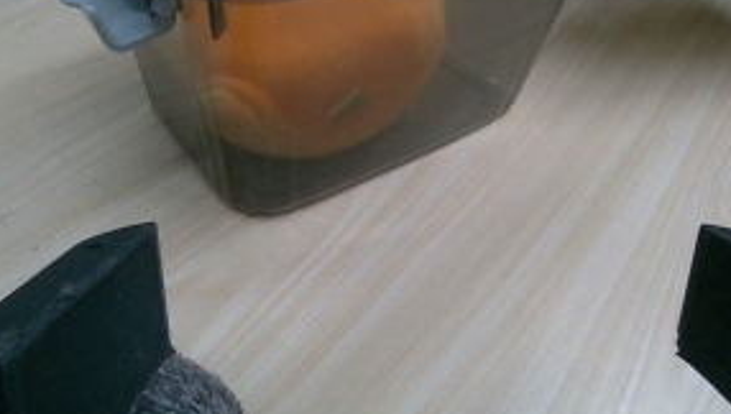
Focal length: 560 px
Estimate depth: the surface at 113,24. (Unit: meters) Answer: 0.18 m.
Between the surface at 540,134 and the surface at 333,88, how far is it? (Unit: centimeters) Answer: 16 cm.
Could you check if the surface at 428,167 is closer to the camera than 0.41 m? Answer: Yes.
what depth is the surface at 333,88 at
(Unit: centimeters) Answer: 23 cm.
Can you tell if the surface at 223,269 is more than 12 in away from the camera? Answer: No.
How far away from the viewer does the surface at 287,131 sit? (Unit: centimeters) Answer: 23 cm.
